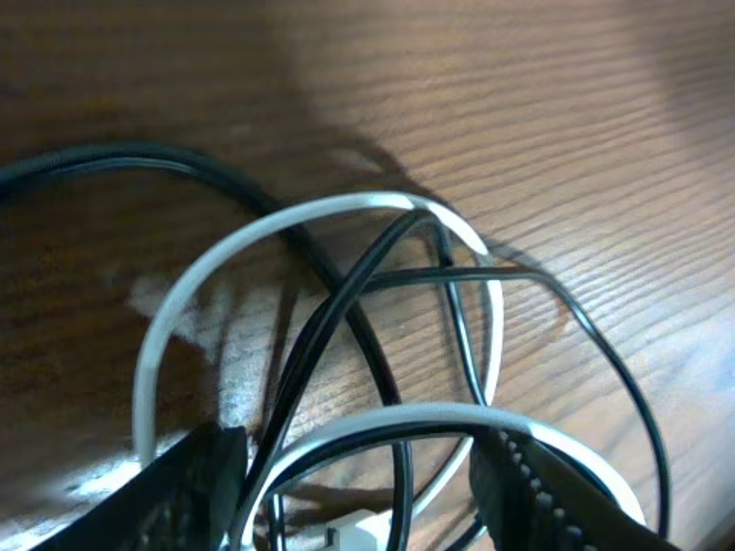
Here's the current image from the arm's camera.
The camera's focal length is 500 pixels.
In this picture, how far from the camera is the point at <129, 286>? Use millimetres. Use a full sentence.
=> Measured from the camera, the point at <129, 286> is 87 millimetres away.
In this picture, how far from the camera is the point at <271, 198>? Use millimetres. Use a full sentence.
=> Measured from the camera, the point at <271, 198> is 97 millimetres away.
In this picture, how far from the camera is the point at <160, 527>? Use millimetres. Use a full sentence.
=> Measured from the camera, the point at <160, 527> is 66 millimetres away.
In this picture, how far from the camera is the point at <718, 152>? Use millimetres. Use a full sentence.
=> Measured from the camera, the point at <718, 152> is 190 millimetres away.
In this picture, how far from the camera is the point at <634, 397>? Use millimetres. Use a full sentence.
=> Measured from the camera, the point at <634, 397> is 204 millimetres away.
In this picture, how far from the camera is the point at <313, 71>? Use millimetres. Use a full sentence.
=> Measured from the camera, the point at <313, 71> is 94 millimetres away.
